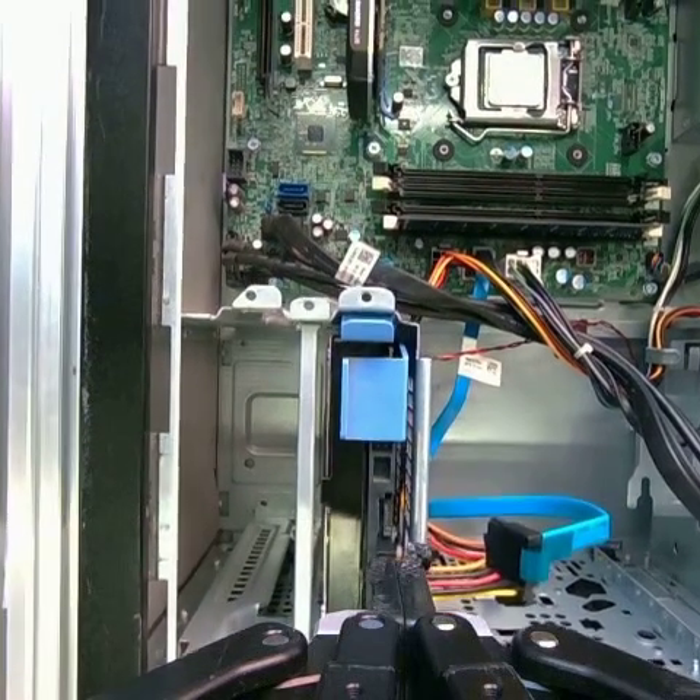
(1) The processor socket, length end to end? I need it in cm.
Solution: about 7.3cm
(2) would the processor socket be more than 2cm across
(Y/N)
Solution: Y
(3) In this picture, how far from the camera is the processor socket? I need it in cm.
Solution: about 31.4cm
